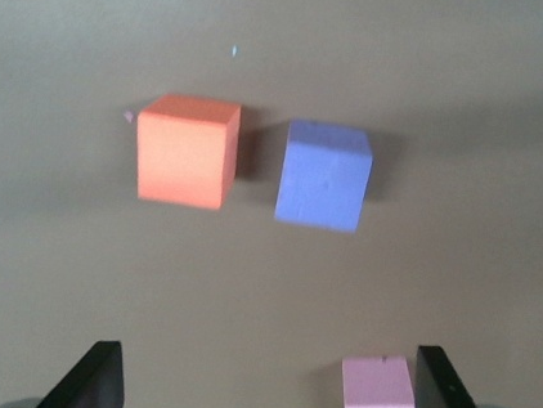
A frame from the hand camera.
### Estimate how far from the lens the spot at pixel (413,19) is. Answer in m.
Approximately 0.349 m.

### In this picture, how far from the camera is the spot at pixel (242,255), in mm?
Estimated at 446 mm.

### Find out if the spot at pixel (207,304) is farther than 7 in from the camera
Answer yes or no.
yes

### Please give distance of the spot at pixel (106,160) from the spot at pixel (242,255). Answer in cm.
Estimated: 14.0 cm.

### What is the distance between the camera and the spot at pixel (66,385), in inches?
About 5.0 in from the camera.

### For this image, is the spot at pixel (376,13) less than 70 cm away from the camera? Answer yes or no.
yes

